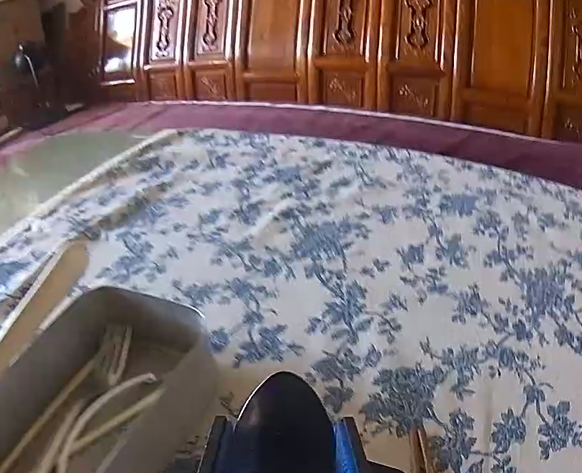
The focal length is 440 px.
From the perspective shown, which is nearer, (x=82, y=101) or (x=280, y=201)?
(x=280, y=201)

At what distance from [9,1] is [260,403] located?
219.3 centimetres

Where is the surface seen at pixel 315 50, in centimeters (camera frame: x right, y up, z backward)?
(7.8, 60.1, -133.2)

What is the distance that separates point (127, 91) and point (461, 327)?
1728mm

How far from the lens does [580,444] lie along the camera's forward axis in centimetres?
23.4

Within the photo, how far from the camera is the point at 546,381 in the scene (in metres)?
0.28

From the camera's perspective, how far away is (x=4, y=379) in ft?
0.82

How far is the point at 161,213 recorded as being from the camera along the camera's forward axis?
540 mm

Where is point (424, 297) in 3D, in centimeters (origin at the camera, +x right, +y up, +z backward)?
(11.6, -5.0, -37.1)

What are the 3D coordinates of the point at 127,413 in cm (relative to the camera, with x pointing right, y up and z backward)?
(-11.6, -12.0, -27.7)

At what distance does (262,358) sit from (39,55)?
190.3 cm

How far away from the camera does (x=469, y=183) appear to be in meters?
0.57

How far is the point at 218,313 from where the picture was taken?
37.3cm

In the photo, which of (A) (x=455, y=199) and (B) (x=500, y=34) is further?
(B) (x=500, y=34)

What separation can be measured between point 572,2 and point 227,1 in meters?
1.10

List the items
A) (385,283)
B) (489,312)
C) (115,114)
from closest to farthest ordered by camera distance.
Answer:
(489,312)
(385,283)
(115,114)

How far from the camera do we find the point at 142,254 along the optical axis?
1.516 feet

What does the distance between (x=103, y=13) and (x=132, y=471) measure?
196.4 cm

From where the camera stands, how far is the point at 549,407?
0.867 feet

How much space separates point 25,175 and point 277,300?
0.66 meters

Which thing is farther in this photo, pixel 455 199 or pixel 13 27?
pixel 13 27

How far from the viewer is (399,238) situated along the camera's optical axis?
0.46m

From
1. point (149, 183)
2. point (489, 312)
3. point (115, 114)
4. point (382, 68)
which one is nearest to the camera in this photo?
point (489, 312)
